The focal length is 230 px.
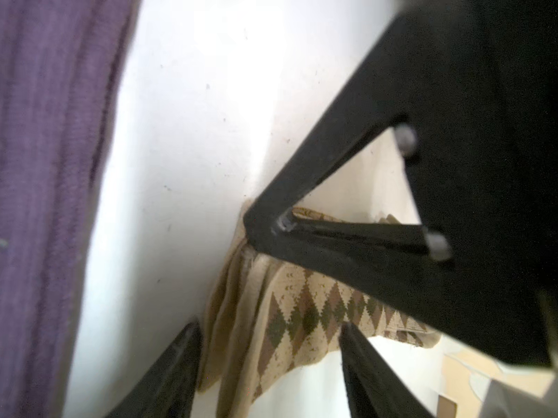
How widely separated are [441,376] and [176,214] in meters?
0.628

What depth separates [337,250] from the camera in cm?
7.3

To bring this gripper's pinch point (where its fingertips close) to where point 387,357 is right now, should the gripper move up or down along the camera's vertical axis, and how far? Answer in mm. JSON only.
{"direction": "down", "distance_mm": 103}

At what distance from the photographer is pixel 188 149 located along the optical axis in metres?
0.088

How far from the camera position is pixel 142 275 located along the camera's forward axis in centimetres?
8.1

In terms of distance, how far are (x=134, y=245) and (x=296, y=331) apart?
9.2 cm

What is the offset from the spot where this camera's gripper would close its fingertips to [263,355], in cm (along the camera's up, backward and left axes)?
(-1.4, -1.3, 0.1)

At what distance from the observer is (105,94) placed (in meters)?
0.064

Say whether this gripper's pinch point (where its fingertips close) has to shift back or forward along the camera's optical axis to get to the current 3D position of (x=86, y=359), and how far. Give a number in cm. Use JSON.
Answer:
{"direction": "back", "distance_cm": 2.3}

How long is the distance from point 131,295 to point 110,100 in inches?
2.36

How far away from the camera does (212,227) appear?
0.324 ft

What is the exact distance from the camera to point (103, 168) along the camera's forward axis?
0.229 feet

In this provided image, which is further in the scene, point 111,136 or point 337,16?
point 337,16

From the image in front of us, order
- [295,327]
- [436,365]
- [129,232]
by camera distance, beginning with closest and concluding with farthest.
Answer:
[129,232] < [295,327] < [436,365]

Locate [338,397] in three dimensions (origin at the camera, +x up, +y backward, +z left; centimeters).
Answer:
(-14.1, -19.4, -4.7)

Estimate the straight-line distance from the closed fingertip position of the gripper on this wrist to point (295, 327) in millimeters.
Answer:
38

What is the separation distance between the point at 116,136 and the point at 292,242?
0.067 meters

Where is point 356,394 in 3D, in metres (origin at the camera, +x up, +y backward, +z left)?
(-0.059, -0.083, -0.026)

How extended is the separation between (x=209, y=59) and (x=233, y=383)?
120mm

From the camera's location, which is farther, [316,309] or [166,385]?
[316,309]

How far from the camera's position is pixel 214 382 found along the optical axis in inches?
4.08

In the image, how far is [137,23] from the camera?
7.1 cm

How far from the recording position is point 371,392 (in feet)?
0.229

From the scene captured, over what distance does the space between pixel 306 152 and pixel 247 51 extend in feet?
0.208

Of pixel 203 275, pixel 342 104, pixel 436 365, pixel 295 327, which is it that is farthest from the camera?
pixel 436 365

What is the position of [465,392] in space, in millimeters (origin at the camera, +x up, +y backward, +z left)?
(-327, -475, -354)

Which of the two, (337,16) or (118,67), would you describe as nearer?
(118,67)
